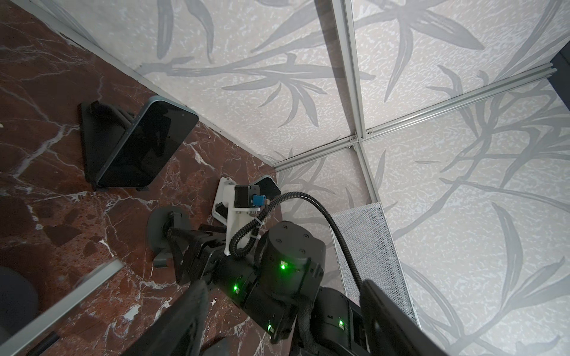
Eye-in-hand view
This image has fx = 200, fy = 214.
<question>Splitting the photo into two halves along a vertical line through the gripper, is the back phone found in the right or left part?</question>
<answer>left</answer>
<question>If the robot turned its wrist camera as little as possible so that the black stand located at 105,121 just slipped out of view, would it turn left or right?</question>
<answer>right</answer>
